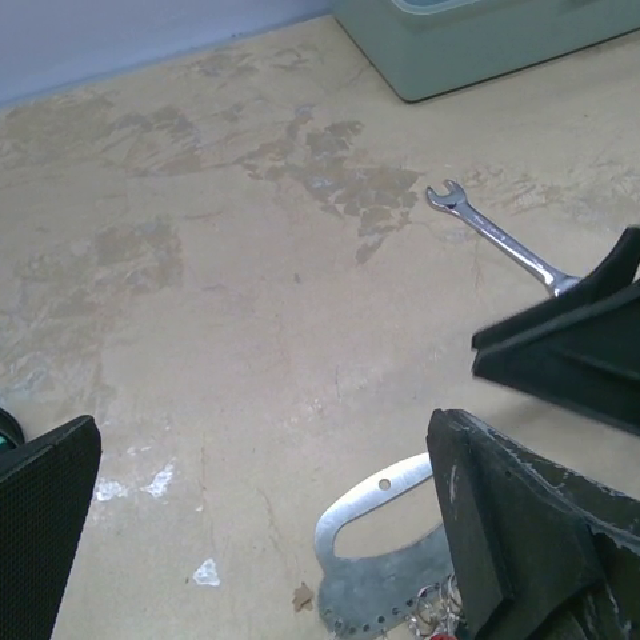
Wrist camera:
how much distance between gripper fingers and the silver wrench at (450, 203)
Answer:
16.0 inches
